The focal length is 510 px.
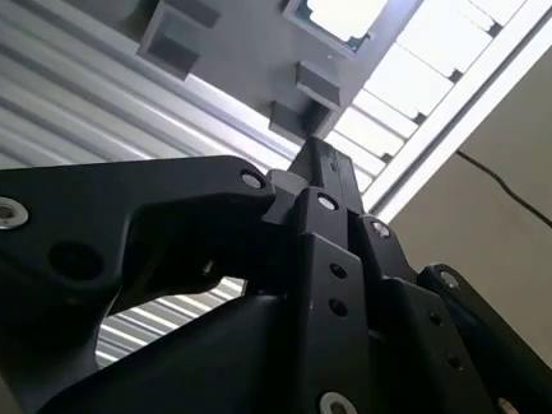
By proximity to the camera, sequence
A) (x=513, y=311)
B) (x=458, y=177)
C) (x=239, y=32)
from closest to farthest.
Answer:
1. (x=239, y=32)
2. (x=458, y=177)
3. (x=513, y=311)

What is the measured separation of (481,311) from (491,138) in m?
1.259

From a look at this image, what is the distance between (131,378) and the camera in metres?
0.063

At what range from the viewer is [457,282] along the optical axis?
0.116 m

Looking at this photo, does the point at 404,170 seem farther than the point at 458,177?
No

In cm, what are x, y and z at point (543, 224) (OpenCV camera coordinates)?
(75.9, 5.1, 138.4)

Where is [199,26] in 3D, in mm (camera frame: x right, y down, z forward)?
(-46, -110, 302)

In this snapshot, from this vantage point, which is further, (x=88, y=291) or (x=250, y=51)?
(x=250, y=51)

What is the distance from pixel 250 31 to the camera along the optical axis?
13.08 inches

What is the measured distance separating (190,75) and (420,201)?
112.1cm

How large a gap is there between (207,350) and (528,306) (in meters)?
1.727

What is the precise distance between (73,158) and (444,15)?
29.6cm

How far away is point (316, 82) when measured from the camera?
33.3 cm

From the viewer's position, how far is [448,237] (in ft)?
4.717

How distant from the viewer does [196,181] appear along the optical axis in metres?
0.100

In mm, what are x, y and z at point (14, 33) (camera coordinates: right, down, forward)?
(-179, -119, 349)

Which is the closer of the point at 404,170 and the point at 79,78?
the point at 79,78

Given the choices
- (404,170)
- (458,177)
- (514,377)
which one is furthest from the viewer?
(458,177)

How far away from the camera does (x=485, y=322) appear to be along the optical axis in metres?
0.102

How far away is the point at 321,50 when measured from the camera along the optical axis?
336 millimetres

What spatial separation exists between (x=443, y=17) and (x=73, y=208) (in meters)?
0.311

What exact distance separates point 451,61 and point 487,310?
0.899ft

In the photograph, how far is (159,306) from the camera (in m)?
0.491
